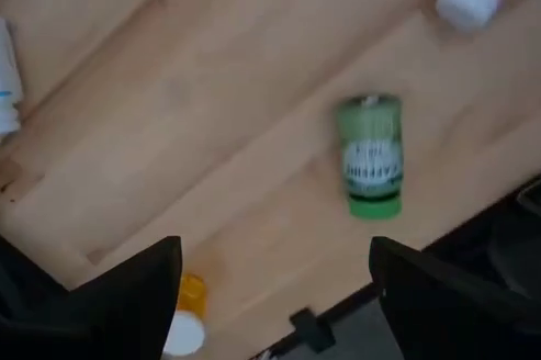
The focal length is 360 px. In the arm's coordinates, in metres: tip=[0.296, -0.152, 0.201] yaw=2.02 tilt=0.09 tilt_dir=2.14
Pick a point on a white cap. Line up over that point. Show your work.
White cap: at (466, 8)
Where the gripper would land: (238, 133)
Gap right in the image ≈ 0.158 m
Gap up in the image ≈ 0.094 m
Image right, in the arm's axes = (cos(yaw), sin(yaw)) = (cos(2.02), sin(2.02)) = (-0.434, 0.901)
Image up, in the arm's axes = (-sin(yaw), cos(yaw)) = (-0.901, -0.434)
Move = gap right * image right + gap up * image up = 0.158 * (-0.434, 0.901) + 0.094 * (-0.901, -0.434) = (-0.153, 0.102) m
New position = tip + move = (0.296, -0.152) + (-0.153, 0.102) = (0.143, -0.050) m
Distance to move = sqrt((-0.153)^2 + 0.102^2) = 0.184 m
Lined up before the move (within 0.02 m)? 0.184 >= 0.02, so no
